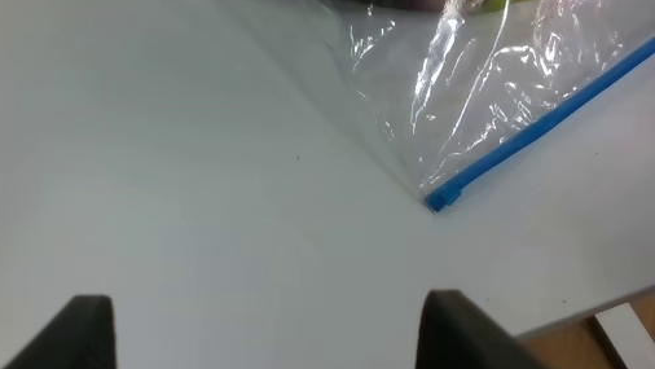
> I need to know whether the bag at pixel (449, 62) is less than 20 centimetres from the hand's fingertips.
No.
